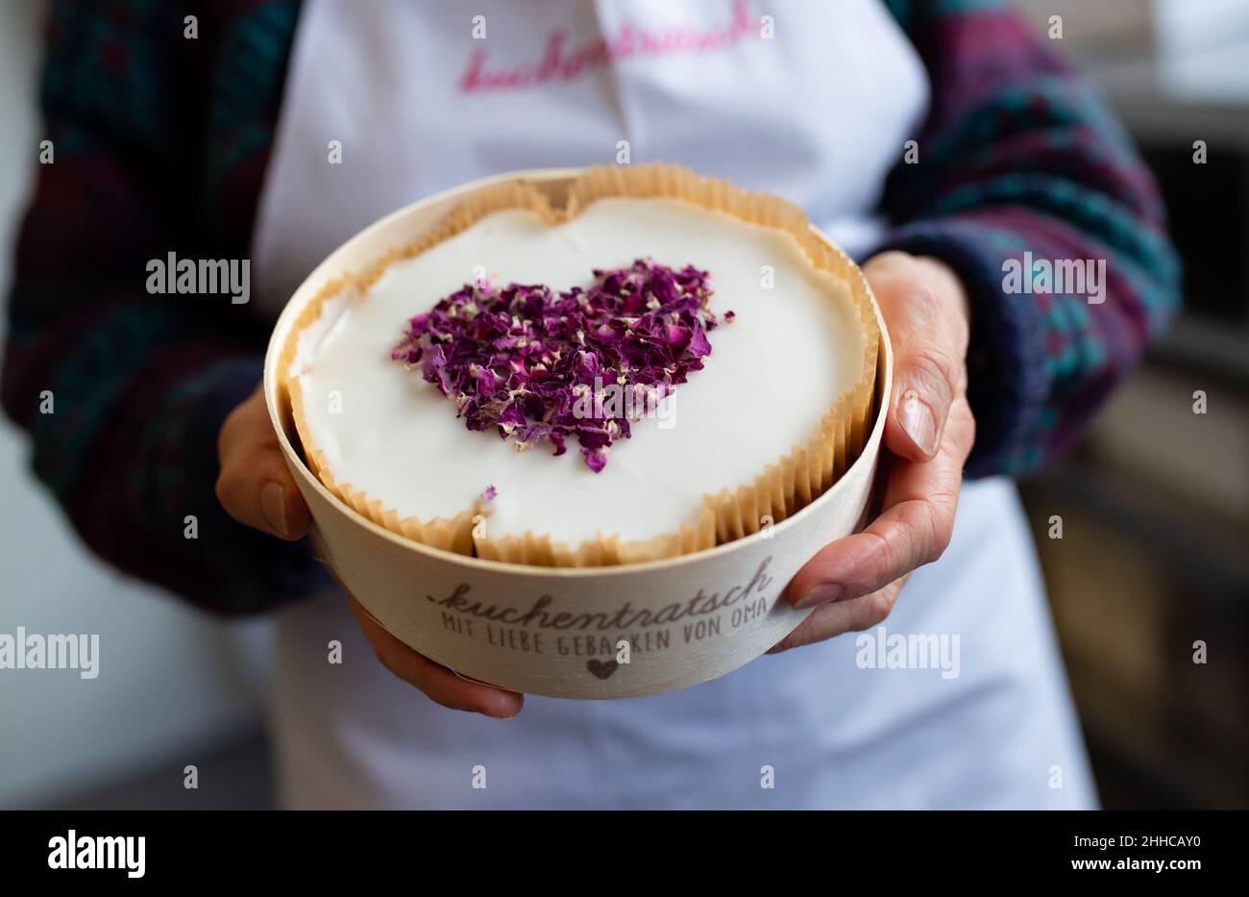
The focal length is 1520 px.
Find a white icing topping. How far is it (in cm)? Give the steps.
Position in the image: (642, 468)
Edges: (307, 413), (862, 334)
Apparent size = sqrt((862 - 307)^2 + (413 - 334)^2) = 561 px
Actual size ≈ 17.5 cm
Distance = focal length * actual size / apparent size = 1520 * 17.5 / 561 = 47.4 cm
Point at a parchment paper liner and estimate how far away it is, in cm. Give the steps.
Position in the image: (717, 508)
Edges: (292, 403), (872, 367)
Apparent size = sqrt((872 - 292)^2 + (403 - 367)^2) = 581 px
Actual size ≈ 17.4 cm
Distance = focal length * actual size / apparent size = 1520 * 17.4 / 581 = 45.5 cm
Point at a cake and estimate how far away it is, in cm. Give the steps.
Position in the image: (590, 370)
Edges: (290, 405), (874, 340)
Apparent size = sqrt((874 - 290)^2 + (405 - 340)^2) = 588 px
Actual size ≈ 18.4 cm
Distance = focal length * actual size / apparent size = 1520 * 18.4 / 588 = 47.6 cm
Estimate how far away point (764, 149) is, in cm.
60.6
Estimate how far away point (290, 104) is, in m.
0.612
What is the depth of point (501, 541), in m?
0.435
